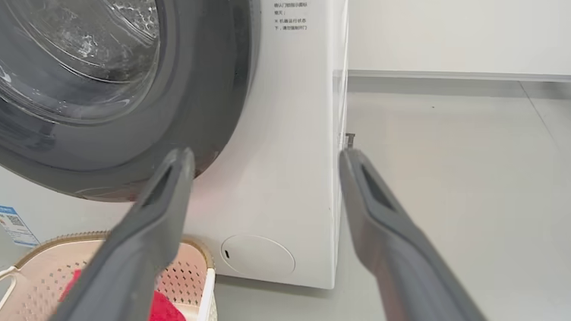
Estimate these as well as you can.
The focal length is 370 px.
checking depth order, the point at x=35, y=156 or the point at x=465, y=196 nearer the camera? The point at x=35, y=156
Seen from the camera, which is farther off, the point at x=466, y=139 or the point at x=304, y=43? The point at x=466, y=139
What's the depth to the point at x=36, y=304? 47.9 cm
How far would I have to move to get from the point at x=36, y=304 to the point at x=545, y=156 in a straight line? 96.1 cm
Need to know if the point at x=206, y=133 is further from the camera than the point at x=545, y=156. No
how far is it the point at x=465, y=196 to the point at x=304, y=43 54.6 cm
